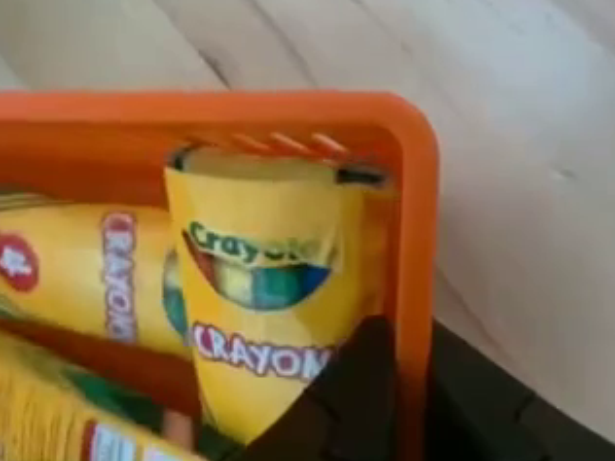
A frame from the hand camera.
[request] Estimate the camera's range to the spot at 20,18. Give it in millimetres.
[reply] 178 mm
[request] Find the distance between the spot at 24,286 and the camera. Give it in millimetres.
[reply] 150 mm
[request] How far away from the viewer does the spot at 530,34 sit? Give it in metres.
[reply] 0.13 m
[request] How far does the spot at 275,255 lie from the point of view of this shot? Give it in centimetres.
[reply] 11 cm
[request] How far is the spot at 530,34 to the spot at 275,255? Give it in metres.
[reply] 0.08 m
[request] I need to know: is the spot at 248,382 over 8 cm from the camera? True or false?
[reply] True
